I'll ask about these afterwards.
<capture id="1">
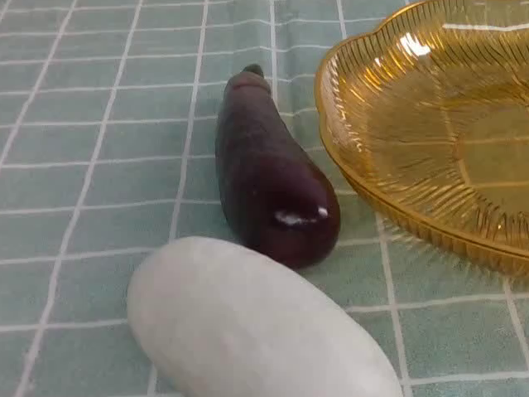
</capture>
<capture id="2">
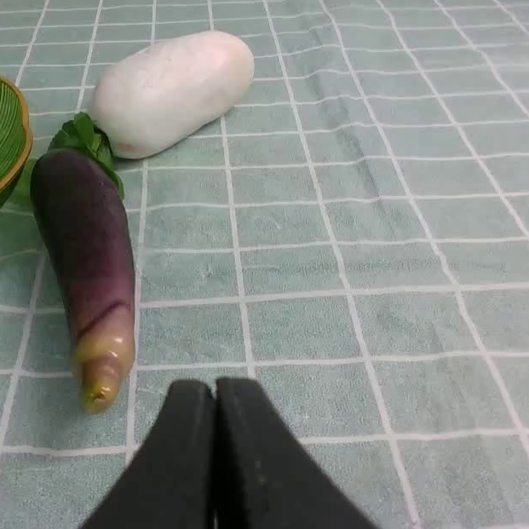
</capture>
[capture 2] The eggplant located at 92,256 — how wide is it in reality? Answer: Approximately 3.2 cm.
